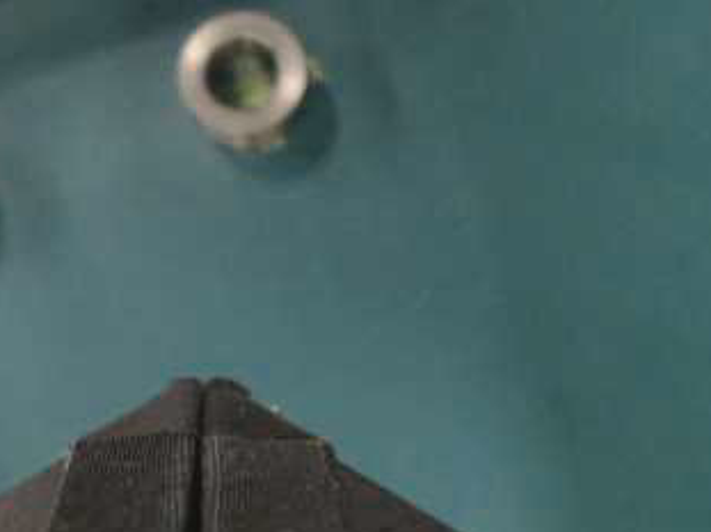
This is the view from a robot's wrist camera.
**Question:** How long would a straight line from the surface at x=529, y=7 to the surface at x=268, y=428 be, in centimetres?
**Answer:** 19.0 centimetres

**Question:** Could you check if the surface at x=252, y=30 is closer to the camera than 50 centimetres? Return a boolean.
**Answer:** true

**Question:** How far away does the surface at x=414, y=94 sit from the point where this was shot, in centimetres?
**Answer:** 30.5 centimetres

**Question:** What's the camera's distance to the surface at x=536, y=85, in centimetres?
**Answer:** 30.5 centimetres

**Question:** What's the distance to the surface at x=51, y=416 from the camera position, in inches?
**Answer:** 11.4 inches

